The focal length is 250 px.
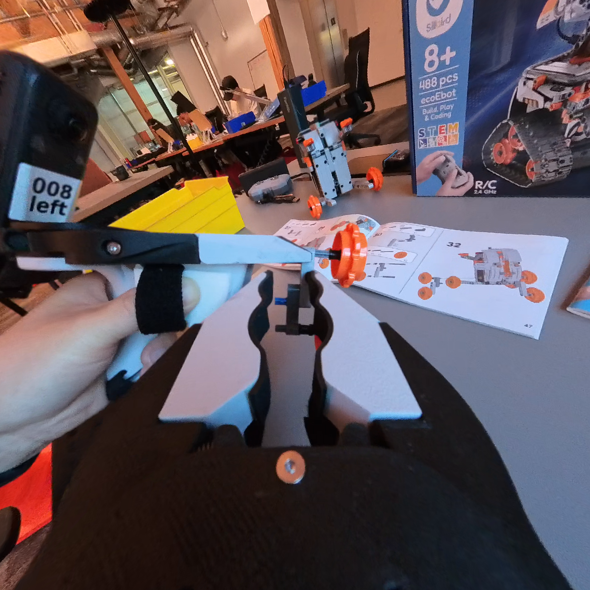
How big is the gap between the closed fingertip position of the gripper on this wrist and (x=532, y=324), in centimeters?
17.9

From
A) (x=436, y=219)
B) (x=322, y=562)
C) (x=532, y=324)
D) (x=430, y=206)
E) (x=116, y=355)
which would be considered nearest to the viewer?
(x=322, y=562)

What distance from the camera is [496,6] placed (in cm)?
21.2

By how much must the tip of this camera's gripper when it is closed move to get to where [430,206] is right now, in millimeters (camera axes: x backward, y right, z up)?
(-185, 187, 107)

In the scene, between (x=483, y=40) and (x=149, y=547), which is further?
(x=483, y=40)

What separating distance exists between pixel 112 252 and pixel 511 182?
0.389 meters

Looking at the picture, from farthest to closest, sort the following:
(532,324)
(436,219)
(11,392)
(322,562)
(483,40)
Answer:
(436,219), (483,40), (532,324), (11,392), (322,562)

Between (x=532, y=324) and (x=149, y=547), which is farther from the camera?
(x=532, y=324)

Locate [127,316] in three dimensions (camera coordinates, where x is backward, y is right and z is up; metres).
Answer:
(-0.120, -0.081, -0.011)

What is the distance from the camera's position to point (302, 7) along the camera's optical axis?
190.62 inches

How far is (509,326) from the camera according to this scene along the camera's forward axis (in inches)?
7.23

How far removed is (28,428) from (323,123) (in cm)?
49.4

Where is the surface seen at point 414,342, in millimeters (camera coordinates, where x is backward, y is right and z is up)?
(-203, 98, -39)

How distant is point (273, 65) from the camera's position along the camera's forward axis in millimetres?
2940

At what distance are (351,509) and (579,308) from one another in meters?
0.231

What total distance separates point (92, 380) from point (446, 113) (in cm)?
40.5

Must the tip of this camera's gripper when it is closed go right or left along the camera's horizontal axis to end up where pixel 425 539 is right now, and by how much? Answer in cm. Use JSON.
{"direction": "right", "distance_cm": 2.3}

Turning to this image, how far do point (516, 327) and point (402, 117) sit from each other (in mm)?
4356

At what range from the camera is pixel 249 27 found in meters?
4.873

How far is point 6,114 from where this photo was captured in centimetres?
11.8

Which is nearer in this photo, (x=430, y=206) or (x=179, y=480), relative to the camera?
(x=179, y=480)

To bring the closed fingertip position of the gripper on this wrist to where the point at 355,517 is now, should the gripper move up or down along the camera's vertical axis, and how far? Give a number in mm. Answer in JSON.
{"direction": "down", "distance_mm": 52}

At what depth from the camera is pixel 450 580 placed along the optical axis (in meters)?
0.037

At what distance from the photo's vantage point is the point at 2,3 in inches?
156.16

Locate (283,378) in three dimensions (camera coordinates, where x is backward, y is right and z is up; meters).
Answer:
(-0.221, -0.010, -0.075)

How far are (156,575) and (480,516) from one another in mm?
54

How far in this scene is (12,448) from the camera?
0.120 meters
